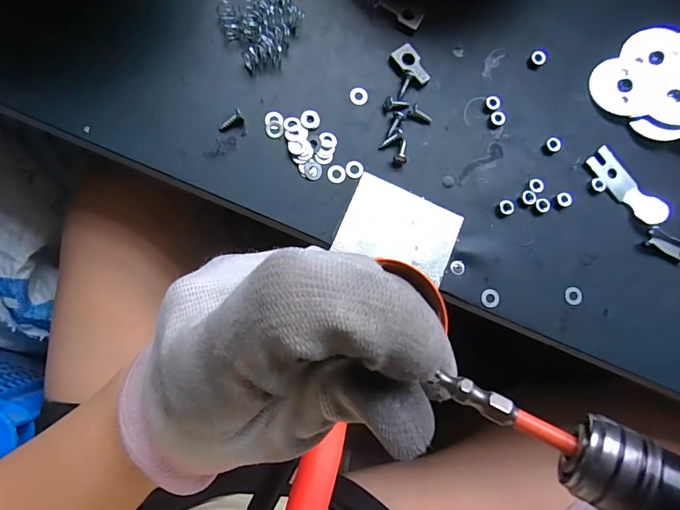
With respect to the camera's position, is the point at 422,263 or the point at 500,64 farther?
the point at 500,64

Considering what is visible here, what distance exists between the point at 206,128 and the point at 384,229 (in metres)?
0.135

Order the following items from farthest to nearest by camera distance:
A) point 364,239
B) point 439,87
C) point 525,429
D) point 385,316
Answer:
point 439,87 > point 364,239 > point 525,429 > point 385,316

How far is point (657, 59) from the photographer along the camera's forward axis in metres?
0.317

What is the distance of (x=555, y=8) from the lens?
315mm

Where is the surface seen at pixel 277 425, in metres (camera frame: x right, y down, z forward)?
(-0.017, 0.047, 0.111)

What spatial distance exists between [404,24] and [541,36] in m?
0.104

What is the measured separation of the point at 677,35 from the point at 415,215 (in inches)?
9.73

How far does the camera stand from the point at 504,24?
1.007 ft

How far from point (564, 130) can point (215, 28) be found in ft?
0.842

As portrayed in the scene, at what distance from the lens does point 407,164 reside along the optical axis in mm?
283

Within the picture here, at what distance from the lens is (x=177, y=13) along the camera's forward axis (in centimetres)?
27.1

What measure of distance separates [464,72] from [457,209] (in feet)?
0.335

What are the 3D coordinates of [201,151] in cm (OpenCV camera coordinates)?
(-9.1, -6.8, 26.0)

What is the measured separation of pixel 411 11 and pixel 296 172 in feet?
0.466

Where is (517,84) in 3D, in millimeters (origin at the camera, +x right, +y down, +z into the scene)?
(128, -123, 304)

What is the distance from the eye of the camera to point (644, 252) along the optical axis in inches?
11.87

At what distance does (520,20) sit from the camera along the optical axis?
0.309 metres

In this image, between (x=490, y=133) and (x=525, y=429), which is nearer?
(x=525, y=429)

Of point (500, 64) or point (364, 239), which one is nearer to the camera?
point (364, 239)

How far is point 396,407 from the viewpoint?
3.75 inches

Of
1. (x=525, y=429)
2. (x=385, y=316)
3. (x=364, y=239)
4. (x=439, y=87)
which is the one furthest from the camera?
(x=439, y=87)

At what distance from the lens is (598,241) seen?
11.64 inches
